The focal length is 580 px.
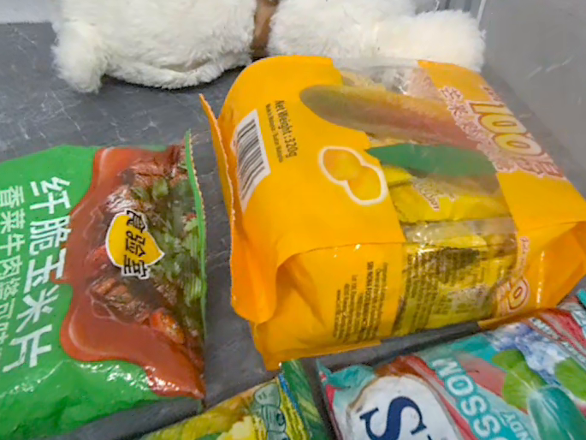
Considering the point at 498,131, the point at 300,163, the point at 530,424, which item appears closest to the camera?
the point at 530,424

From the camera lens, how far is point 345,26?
35.4 cm

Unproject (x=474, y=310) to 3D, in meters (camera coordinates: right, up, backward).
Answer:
(0.078, -0.035, -0.238)

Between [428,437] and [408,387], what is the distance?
19 mm

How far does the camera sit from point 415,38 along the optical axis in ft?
1.13

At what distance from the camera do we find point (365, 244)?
8.45 inches

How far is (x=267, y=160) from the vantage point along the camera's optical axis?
24.4cm

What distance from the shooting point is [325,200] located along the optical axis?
223 mm

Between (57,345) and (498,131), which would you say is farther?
(498,131)

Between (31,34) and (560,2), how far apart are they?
0.40m

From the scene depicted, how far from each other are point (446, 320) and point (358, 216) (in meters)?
0.06

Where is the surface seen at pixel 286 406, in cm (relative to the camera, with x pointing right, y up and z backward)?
(-0.1, -6.3, -21.8)

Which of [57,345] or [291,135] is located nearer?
[57,345]

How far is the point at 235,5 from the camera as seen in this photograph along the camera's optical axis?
34.7 cm

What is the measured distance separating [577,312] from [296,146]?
14.5cm

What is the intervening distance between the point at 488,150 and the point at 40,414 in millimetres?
198

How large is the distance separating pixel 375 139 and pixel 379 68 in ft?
0.22

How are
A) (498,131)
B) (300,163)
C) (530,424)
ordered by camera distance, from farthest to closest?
(498,131) > (300,163) > (530,424)

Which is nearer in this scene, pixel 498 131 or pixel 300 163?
pixel 300 163

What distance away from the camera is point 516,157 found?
0.823 ft

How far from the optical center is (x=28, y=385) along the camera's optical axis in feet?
0.69

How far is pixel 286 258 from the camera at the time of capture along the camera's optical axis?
21.7 cm

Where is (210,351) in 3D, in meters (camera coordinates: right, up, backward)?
(-0.033, -0.051, -0.256)
